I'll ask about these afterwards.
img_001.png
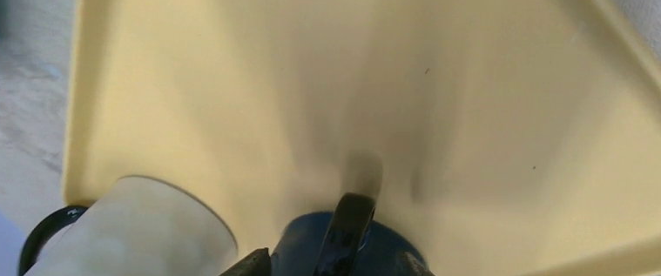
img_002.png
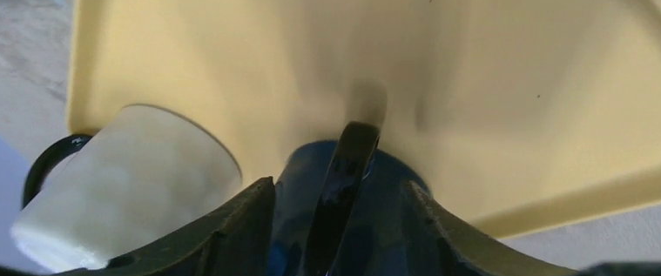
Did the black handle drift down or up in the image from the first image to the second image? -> up
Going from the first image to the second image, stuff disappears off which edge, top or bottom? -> top
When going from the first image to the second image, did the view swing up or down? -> down
